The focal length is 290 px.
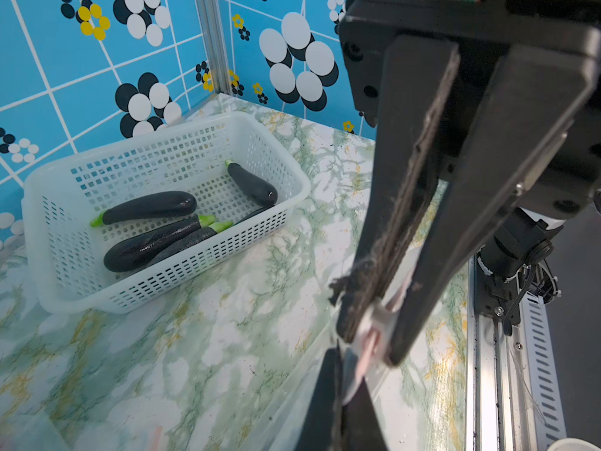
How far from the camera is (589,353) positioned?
0.418 metres

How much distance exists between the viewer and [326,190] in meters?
0.621

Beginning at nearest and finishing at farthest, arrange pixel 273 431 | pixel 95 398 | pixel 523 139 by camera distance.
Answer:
1. pixel 523 139
2. pixel 273 431
3. pixel 95 398

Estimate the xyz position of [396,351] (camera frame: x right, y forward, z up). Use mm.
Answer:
(25, 74, -30)

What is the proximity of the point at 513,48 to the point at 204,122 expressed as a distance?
0.576 metres

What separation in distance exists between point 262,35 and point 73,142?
1.570 feet

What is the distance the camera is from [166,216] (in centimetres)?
54.7

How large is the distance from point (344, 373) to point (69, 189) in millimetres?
571

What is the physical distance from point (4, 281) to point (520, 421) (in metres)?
0.747

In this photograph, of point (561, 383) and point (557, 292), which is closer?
point (561, 383)

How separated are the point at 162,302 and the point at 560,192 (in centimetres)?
49.5

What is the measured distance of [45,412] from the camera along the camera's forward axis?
1.298ft

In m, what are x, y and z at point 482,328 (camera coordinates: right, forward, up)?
(0.290, 0.445, -0.152)

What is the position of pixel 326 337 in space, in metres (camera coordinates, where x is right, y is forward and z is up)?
(0.042, 0.441, -0.152)

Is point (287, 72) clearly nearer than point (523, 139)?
No

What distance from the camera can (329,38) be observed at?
2.224 feet

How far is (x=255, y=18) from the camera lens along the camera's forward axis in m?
0.722

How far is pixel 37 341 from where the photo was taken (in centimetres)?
44.2

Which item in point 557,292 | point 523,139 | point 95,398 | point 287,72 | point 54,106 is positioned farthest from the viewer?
point 287,72

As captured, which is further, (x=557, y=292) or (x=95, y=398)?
(x=557, y=292)

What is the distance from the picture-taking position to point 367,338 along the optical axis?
0.257 feet

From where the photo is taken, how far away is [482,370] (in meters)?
0.411

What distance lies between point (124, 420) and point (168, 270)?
0.531ft
